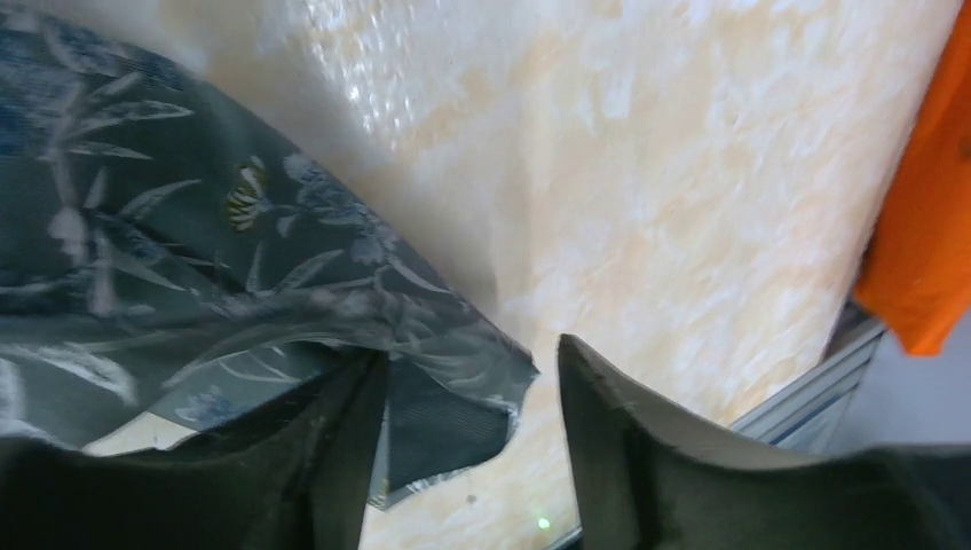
> How far is the orange cloth @ column 915, row 277 from where the fingertips are? Tell me briefly.
About 11 inches.
> The distance from the gripper fingertips to the fabric @ column 200, row 262 is what? Answer in a sentence.
It's 3 inches.
